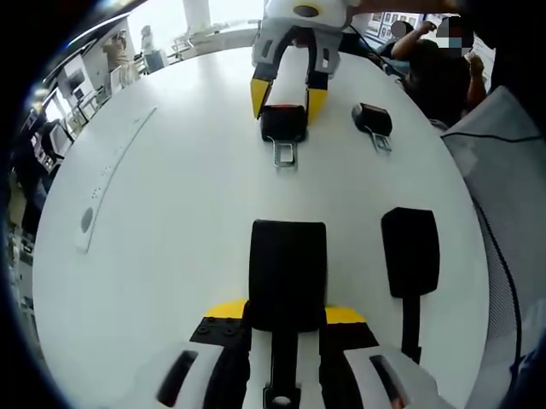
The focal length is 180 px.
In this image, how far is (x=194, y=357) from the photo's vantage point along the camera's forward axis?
0.163 feet

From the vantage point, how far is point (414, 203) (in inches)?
6.17

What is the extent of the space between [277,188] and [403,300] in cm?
15.0

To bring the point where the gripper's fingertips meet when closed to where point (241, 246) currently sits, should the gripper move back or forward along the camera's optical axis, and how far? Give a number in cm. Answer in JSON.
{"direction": "forward", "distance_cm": 2.2}

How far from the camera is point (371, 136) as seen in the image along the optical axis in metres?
0.193

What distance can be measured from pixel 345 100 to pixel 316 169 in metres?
0.166

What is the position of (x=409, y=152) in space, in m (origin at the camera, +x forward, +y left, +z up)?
(0.188, -0.172, 0.090)

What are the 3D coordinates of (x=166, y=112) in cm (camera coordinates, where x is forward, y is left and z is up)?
(22.3, 19.9, 18.4)

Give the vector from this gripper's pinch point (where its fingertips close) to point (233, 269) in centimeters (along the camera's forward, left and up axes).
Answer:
(1.5, 4.1, 2.0)

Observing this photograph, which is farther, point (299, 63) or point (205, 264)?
point (299, 63)

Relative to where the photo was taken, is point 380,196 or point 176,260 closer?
point 176,260

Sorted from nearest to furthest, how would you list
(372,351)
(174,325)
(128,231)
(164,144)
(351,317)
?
(372,351)
(351,317)
(174,325)
(128,231)
(164,144)

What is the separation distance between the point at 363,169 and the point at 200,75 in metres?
0.407

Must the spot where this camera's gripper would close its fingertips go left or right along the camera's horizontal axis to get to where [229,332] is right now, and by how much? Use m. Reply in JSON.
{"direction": "left", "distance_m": 0.028}

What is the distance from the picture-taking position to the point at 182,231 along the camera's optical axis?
0.141m

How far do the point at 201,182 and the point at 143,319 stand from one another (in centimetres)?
14.4

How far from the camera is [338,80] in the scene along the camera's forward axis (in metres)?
0.262

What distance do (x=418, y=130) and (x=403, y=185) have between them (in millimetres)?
152

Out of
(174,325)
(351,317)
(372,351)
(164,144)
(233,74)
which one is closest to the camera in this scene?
(372,351)

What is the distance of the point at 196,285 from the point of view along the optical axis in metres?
0.124

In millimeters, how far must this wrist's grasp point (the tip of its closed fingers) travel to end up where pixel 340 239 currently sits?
66

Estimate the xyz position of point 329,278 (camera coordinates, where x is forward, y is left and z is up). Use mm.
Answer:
(129, -36, -45)

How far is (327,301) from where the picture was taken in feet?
0.398

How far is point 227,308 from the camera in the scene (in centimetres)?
8.8

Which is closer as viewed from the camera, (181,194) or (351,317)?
(351,317)

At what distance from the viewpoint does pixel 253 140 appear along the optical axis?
0.184m

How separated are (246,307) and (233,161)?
0.451 ft
